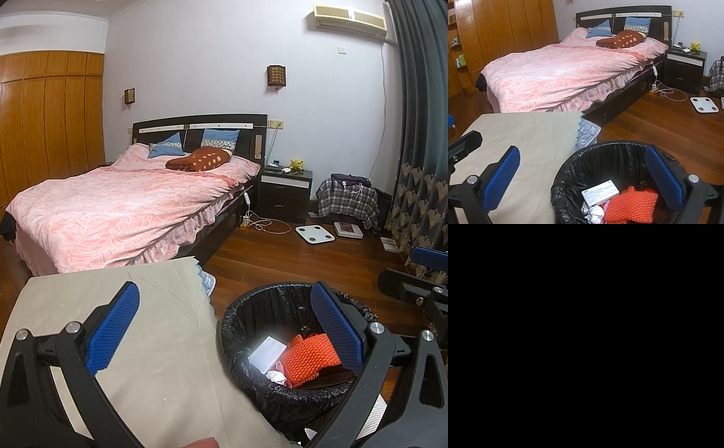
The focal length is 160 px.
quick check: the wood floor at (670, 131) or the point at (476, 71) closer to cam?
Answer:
wood floor at (670, 131)
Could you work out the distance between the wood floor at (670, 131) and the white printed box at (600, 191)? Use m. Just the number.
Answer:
0.99
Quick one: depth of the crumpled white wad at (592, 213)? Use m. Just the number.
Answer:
0.37
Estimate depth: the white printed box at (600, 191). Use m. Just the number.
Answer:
0.43
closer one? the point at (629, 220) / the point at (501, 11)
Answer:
point at (629, 220)
